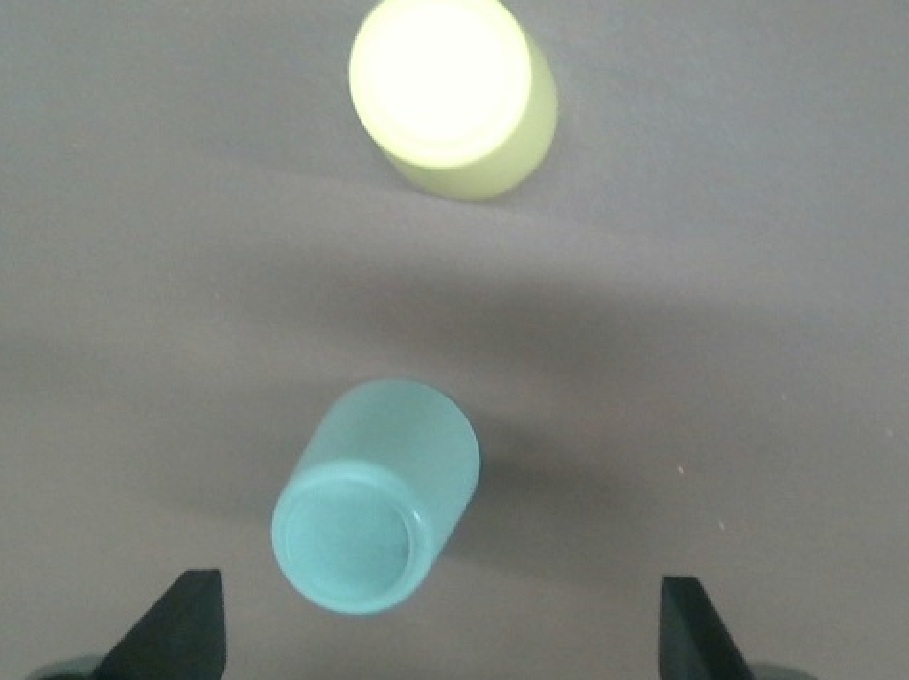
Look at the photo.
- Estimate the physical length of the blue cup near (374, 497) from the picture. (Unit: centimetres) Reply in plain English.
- Roughly 9.8 centimeters at its longest.
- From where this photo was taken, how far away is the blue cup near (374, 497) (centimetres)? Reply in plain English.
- It's roughly 24.8 centimeters from the lens.
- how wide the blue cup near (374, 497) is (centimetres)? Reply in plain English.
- About 6.0 centimeters, judging by the image.
